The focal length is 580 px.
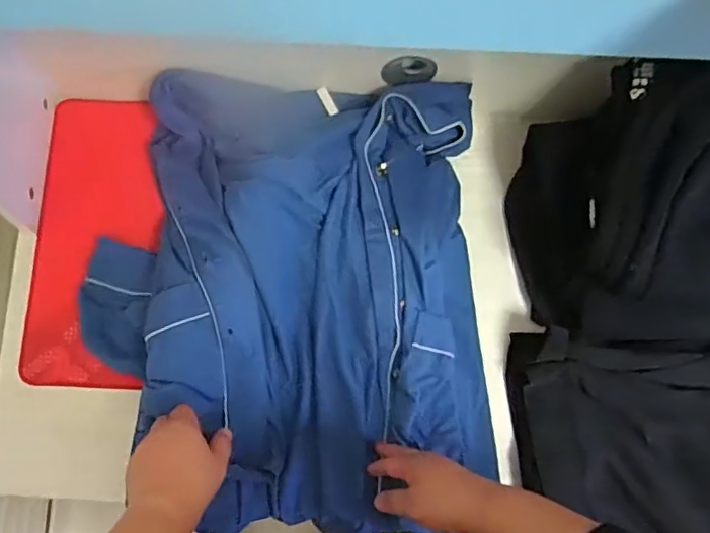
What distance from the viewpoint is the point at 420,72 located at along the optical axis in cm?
74.4

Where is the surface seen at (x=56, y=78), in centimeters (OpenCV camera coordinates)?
(-39.3, -24.8, 72.4)

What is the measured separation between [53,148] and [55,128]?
3.0 centimetres

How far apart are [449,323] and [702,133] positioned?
0.309m

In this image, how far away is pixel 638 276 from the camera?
64.6cm

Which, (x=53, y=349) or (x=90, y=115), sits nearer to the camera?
(x=53, y=349)

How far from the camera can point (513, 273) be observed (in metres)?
0.800

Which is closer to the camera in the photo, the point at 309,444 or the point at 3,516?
the point at 309,444

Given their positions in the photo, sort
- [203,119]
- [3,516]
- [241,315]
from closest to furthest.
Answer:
[241,315], [203,119], [3,516]

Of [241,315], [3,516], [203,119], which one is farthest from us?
[3,516]

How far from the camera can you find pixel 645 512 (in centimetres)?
71.9

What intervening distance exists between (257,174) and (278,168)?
0.089ft

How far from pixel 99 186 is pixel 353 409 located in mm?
446

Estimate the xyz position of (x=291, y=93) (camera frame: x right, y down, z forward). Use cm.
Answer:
(-8.7, -22.6, 77.0)

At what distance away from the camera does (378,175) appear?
0.759 meters

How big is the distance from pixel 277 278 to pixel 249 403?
15.4 centimetres

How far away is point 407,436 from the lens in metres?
0.705

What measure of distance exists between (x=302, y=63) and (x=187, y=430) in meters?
0.478

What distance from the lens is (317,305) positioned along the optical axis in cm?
70.7

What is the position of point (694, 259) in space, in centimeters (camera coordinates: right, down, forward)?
(36.7, -0.5, 70.2)

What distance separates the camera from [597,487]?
717 mm

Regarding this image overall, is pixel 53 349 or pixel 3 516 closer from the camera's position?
pixel 53 349

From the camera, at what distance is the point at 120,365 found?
674mm
